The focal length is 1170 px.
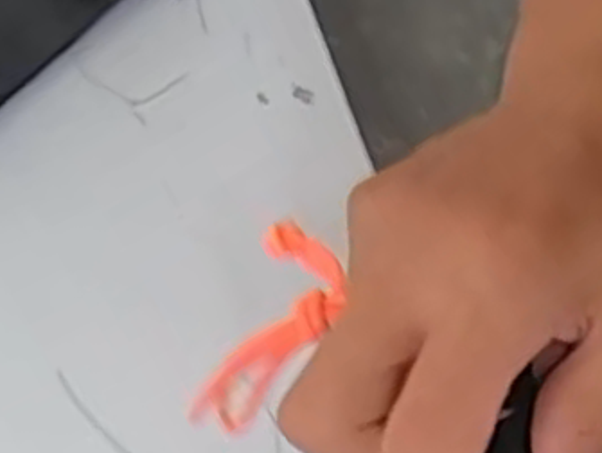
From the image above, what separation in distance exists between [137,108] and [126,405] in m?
0.120

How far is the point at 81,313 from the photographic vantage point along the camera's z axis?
0.425m

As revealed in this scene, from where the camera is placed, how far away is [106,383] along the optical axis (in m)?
0.414

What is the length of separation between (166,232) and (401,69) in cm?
98.2

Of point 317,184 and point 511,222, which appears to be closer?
point 511,222

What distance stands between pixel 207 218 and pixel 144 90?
0.201ft

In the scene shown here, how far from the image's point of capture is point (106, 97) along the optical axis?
18.24 inches

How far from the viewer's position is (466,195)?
237mm

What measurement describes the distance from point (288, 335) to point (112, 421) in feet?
0.380

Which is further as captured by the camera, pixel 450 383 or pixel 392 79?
pixel 392 79

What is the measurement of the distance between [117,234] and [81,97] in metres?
0.059

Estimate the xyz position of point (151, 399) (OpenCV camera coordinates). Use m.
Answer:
(-0.051, 0.060, 0.411)

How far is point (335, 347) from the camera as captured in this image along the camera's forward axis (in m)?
0.234

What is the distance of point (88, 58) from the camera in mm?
470

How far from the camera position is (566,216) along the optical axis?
0.754ft

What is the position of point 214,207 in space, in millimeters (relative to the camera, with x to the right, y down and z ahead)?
(-33, -7, 448)

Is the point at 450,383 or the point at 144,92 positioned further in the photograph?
the point at 144,92

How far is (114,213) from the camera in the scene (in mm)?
445

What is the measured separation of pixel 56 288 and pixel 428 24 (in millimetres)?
1062

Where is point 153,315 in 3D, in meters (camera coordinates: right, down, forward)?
(-0.053, 0.032, 0.428)

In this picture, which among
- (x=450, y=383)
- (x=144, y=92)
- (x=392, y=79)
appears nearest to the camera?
(x=450, y=383)

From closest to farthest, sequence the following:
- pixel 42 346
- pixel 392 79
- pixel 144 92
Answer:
pixel 42 346, pixel 144 92, pixel 392 79

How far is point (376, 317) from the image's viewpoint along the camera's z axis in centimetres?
23.2
